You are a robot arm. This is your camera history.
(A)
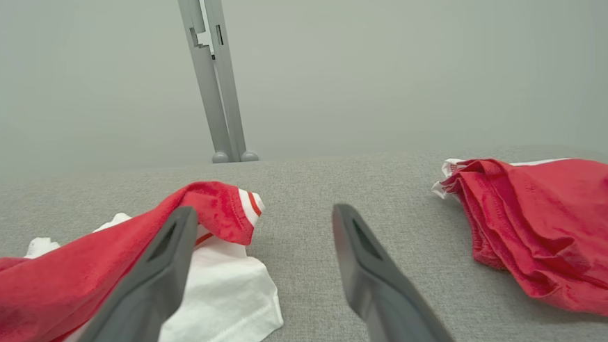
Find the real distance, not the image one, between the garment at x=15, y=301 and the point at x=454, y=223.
About 317 millimetres apart.
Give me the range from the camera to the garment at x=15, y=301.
It's 154 millimetres away.
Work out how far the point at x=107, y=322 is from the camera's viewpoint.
61 millimetres, roughly.
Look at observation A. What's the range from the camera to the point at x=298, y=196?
360 millimetres, roughly.
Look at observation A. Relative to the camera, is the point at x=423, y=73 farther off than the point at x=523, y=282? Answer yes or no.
Yes
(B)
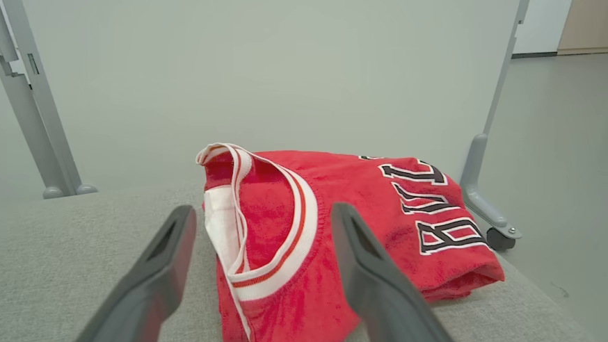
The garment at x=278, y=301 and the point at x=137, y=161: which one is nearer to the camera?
Going with the garment at x=278, y=301.
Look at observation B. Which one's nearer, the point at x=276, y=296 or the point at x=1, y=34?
The point at x=276, y=296 sits closer.
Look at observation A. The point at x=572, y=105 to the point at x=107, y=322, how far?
My estimate is 822 millimetres.
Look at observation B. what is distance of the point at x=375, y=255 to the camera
About 92 millimetres from the camera.
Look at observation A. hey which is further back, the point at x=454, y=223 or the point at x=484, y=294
The point at x=454, y=223 is farther.
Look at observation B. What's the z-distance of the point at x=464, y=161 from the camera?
Its depth is about 918 millimetres.
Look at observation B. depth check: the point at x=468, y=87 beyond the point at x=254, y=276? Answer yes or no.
Yes
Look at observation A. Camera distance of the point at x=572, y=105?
683 millimetres from the camera.
